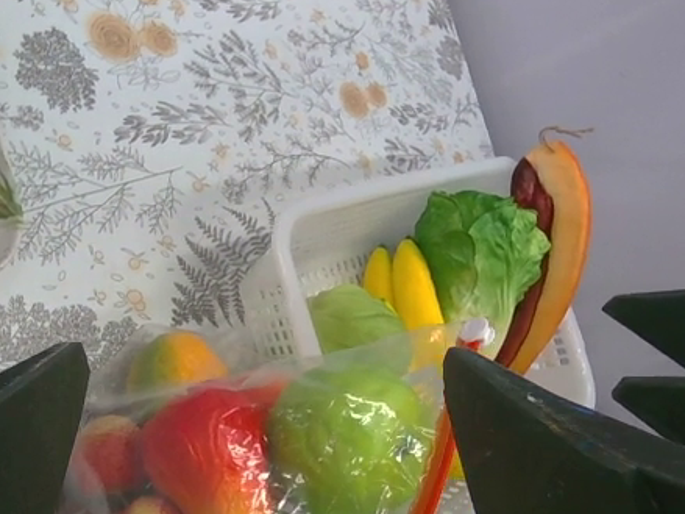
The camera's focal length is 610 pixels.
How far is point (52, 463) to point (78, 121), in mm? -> 351 mm
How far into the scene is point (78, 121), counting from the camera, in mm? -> 418 mm
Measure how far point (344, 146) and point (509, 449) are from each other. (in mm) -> 522 mm
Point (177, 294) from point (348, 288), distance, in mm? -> 127 mm
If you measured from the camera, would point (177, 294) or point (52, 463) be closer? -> Point (52, 463)
